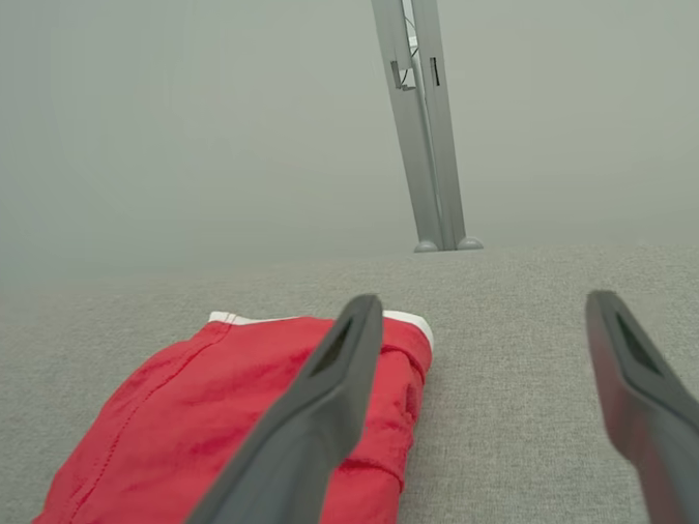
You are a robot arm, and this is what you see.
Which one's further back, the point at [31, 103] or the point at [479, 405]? point at [31, 103]
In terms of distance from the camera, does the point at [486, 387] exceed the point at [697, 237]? nope
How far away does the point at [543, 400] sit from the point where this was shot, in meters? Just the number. 0.267
